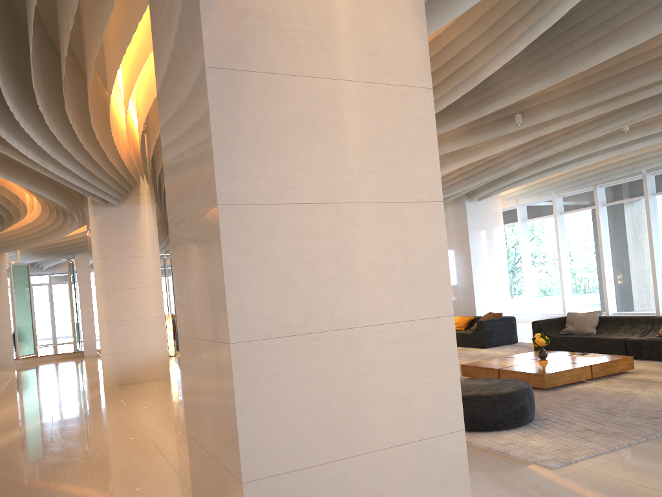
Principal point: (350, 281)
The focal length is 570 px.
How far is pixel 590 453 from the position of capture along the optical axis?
441cm

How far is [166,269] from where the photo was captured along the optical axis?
21281 mm

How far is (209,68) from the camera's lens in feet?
8.50

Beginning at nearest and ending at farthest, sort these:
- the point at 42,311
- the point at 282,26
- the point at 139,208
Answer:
the point at 282,26 → the point at 139,208 → the point at 42,311

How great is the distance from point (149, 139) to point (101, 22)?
14.8 ft

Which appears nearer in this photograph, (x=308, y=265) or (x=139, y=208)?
(x=308, y=265)

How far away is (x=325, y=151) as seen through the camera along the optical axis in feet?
9.30

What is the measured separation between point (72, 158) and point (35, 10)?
255 centimetres

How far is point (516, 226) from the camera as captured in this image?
17.4 metres

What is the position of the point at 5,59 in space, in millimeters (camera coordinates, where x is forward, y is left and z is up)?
(5776, 3480, 2239)

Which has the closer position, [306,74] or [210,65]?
[210,65]

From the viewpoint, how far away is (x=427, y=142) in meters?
3.12

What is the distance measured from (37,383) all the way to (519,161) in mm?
11390

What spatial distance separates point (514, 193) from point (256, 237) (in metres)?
15.3

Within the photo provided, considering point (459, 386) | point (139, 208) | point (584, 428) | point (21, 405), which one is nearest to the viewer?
point (459, 386)

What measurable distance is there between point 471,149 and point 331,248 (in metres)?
7.73

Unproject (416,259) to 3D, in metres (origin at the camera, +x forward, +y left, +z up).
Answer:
(3.04, -0.35, 0.12)

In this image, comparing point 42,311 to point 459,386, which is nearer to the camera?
point 459,386

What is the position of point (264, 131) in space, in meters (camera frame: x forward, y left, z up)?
(2.69, 0.40, 0.70)

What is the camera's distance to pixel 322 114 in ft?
9.31

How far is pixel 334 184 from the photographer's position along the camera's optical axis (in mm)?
2847

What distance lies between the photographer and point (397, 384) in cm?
295

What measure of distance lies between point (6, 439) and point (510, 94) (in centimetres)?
742
